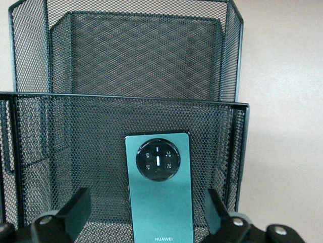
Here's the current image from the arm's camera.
Along the gripper's pointing direction, how far is the fingertip plane from the dark-green phone located at x=159, y=192?
(A) 0.047 metres
(B) 0.024 metres
=> A
how far is the dark-green phone located at x=159, y=192 off the gripper centerline, left or right (m)?
=> right by 0.007 metres
